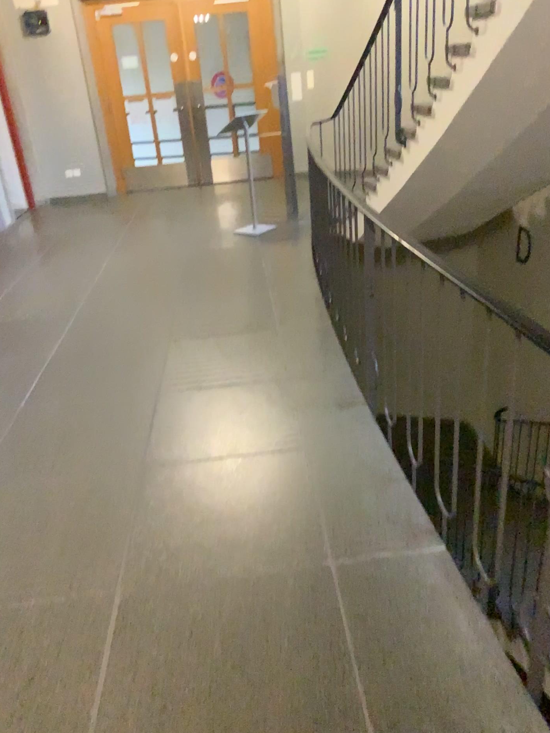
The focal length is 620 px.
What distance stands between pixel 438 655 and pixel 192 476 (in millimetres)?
1174

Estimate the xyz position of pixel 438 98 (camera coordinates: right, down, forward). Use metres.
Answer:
(0.97, -1.59, 3.66)

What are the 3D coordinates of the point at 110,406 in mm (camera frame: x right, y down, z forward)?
(-813, 196, 3077)

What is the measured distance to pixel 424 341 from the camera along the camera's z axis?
2055 mm

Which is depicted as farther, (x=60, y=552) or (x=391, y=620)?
(x=60, y=552)

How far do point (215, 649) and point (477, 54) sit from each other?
2924mm

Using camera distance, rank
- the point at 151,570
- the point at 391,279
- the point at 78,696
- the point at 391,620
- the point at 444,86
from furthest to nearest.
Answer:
the point at 444,86, the point at 391,279, the point at 151,570, the point at 391,620, the point at 78,696

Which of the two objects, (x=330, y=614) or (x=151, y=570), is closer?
(x=330, y=614)

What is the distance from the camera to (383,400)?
2.49 metres

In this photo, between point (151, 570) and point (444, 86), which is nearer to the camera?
point (151, 570)

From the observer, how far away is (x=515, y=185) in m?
4.51

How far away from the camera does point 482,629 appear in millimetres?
1733

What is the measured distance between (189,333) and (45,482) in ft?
4.98

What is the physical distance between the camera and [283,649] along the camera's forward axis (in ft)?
5.70

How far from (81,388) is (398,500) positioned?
1812mm

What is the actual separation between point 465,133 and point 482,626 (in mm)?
2908

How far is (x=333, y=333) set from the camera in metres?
3.71

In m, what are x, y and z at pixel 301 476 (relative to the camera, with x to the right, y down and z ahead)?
(0.10, 0.43, 2.44)

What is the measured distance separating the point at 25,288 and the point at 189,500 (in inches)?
126

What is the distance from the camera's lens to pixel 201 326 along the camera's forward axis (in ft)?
12.9

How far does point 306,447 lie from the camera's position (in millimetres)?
2622

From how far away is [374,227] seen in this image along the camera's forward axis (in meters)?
2.43

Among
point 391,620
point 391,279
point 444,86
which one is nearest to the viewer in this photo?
point 391,620
